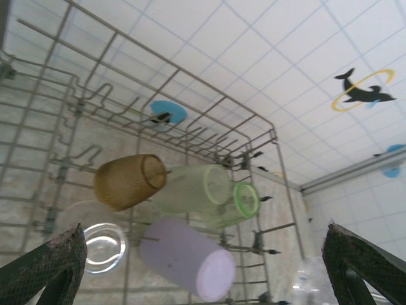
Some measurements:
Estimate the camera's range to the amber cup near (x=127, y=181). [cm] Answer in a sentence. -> The camera is separated from the amber cup near (x=127, y=181) by 31.6 centimetres.
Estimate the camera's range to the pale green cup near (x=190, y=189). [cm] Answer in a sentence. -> The camera is separated from the pale green cup near (x=190, y=189) by 35.2 centimetres.
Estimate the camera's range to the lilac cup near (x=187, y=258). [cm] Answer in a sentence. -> The camera is separated from the lilac cup near (x=187, y=258) by 28.8 centimetres.
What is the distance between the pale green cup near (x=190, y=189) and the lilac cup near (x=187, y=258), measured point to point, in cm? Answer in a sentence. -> distance from the pale green cup near (x=190, y=189) to the lilac cup near (x=187, y=258) is roughly 9.5 centimetres
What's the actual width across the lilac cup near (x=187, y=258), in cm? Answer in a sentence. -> To grasp the lilac cup near (x=187, y=258), the gripper must open about 6.8 centimetres.
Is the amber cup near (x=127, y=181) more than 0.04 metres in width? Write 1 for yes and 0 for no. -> 1
